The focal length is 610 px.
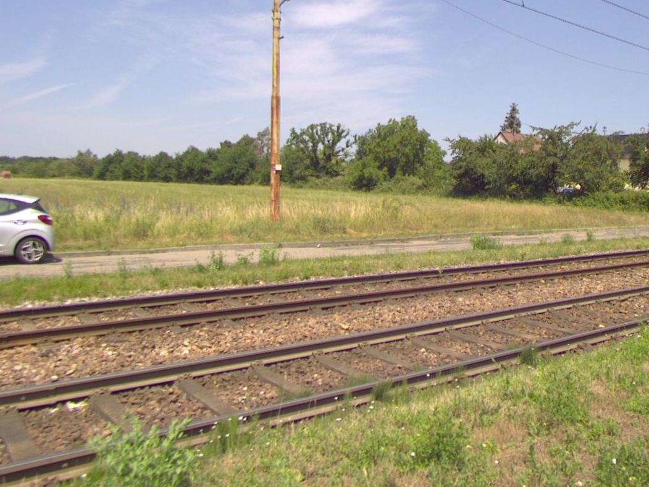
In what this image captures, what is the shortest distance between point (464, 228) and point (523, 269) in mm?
10896

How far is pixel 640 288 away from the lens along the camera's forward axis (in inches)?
420

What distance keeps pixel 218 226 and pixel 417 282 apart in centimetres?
965

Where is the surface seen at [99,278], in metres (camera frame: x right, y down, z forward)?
(-3.60, 0.53, 10.37)

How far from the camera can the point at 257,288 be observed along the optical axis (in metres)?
10.3

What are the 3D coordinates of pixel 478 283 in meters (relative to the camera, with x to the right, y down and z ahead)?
(2.86, 0.72, 11.15)

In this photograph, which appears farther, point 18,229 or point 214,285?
point 18,229

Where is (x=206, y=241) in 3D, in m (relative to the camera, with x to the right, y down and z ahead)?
(-3.36, -0.07, 18.19)

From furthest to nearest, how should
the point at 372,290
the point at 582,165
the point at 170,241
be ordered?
the point at 582,165, the point at 170,241, the point at 372,290

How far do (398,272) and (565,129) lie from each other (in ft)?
160

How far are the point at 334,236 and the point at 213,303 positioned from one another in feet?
37.7

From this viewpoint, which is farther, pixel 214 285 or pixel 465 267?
pixel 465 267

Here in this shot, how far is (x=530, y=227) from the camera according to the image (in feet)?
88.0

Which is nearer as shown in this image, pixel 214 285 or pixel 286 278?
pixel 214 285

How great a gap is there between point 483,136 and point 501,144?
7.39 feet

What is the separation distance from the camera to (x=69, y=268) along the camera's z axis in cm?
1273

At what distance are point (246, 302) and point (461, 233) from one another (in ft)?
50.8

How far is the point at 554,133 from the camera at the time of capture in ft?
182

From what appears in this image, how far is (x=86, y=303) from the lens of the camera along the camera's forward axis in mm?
8864

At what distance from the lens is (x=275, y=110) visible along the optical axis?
21.3 metres

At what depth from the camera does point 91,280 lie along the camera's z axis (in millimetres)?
10226

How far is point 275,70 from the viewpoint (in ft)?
69.6

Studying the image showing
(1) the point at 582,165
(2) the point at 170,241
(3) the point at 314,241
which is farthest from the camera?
(1) the point at 582,165
